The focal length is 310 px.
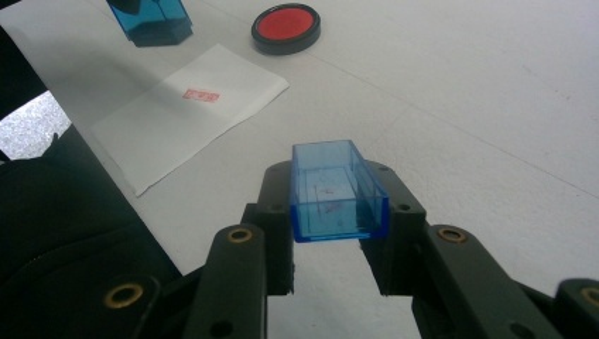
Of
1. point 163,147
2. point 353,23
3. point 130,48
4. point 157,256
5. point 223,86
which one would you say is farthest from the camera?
point 130,48

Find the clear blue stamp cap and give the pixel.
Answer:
(336, 191)

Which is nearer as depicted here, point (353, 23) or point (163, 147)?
point (163, 147)

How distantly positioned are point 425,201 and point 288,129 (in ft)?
0.37

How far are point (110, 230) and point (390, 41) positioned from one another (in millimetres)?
279

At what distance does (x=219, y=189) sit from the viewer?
0.22 meters

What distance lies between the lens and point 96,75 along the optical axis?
0.32m

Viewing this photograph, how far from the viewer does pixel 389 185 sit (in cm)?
8.7

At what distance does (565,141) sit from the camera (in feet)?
0.66

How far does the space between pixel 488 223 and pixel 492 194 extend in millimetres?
21

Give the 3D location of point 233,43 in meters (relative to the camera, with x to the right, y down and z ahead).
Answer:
(-0.067, -0.130, 0.317)

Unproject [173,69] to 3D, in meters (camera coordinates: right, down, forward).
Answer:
(-0.126, -0.099, 0.306)

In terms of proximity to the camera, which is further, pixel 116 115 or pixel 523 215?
pixel 116 115

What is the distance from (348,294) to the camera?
16.8 centimetres

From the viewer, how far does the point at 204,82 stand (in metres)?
0.29

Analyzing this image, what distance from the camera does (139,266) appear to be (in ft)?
0.67

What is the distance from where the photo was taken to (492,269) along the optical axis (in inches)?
2.36

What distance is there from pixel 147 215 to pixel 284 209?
17.3 centimetres
